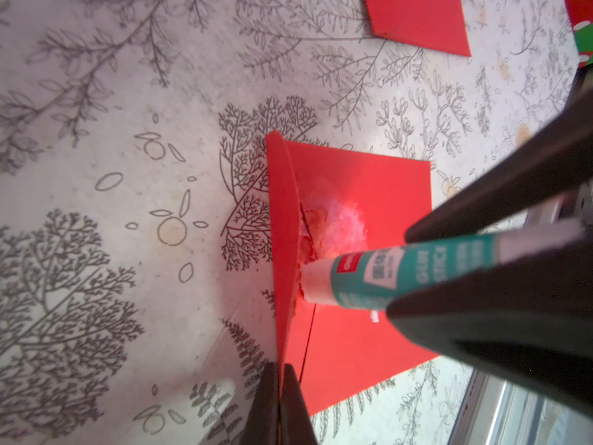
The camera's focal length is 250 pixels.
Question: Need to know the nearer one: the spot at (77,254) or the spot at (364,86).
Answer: the spot at (77,254)

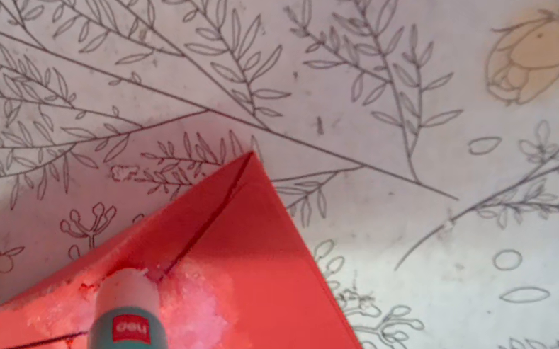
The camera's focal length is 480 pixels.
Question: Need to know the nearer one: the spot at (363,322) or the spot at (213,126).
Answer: the spot at (213,126)

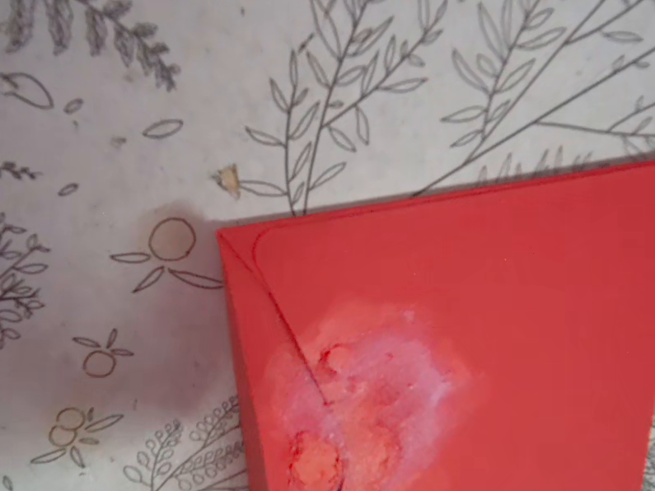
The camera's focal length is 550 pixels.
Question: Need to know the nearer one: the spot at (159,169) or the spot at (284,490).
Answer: the spot at (159,169)

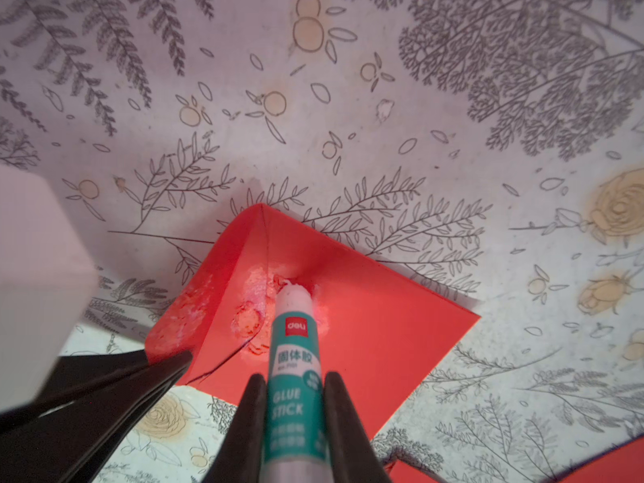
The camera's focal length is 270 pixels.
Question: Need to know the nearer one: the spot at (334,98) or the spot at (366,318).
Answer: the spot at (334,98)

